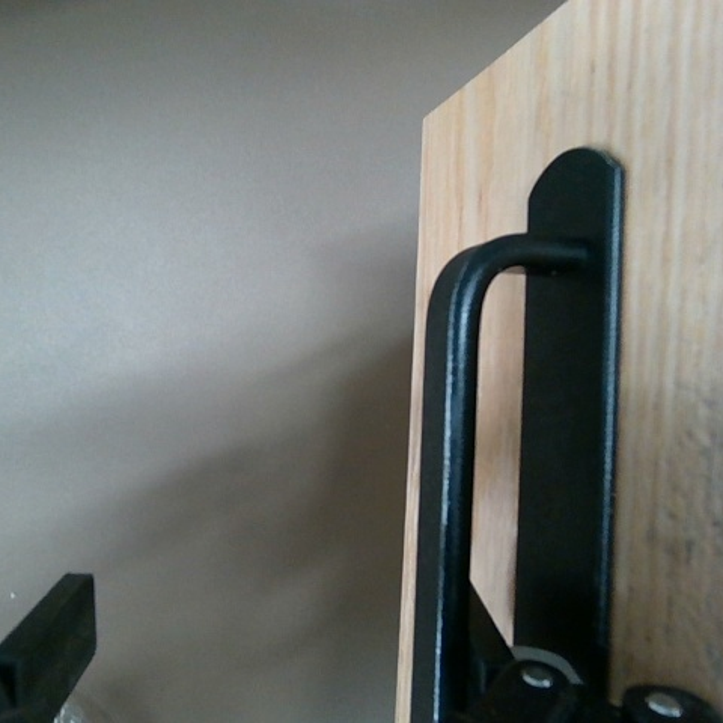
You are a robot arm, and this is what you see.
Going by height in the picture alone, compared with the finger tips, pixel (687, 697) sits lower.
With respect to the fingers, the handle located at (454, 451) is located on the right.
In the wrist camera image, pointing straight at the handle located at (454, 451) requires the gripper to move up.
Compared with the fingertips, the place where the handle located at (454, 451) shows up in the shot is higher.
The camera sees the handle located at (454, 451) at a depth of 0.112 m.
